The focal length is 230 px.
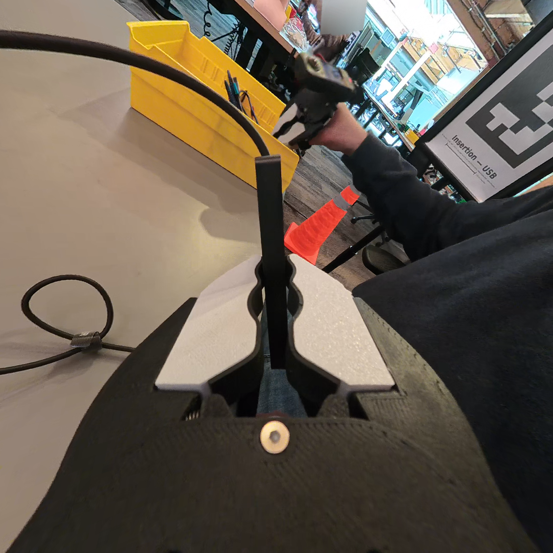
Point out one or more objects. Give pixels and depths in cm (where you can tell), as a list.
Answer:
- thick black cord (149, 64)
- wide grey tabletop (90, 194): 25.9 cm
- long yellow plastic bin (191, 110): 36.2 cm
- thinner black cable (110, 305)
- flat black hub (270, 239): 10.4 cm
- orange traffic cone (320, 227): 152.2 cm

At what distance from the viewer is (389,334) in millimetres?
77

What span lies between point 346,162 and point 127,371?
0.527 m

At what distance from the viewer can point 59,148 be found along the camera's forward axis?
267 mm

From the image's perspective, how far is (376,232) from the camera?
715 mm

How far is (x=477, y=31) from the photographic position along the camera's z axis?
15.219ft

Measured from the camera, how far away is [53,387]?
6.54 inches

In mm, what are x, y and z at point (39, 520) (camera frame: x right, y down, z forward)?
(-43, 44, 42)

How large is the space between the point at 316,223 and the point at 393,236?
3.456 ft

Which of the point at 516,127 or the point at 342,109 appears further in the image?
the point at 516,127

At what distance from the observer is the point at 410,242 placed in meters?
0.463

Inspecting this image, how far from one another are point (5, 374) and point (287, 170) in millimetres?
415

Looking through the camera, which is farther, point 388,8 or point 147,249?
point 388,8

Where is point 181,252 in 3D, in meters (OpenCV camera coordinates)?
(-0.117, -0.030, 0.286)

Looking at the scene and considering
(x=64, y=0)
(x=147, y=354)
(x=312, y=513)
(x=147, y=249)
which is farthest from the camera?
(x=64, y=0)

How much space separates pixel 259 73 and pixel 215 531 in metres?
3.007

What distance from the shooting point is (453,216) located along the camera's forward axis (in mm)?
406

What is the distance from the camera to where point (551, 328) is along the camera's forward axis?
173mm
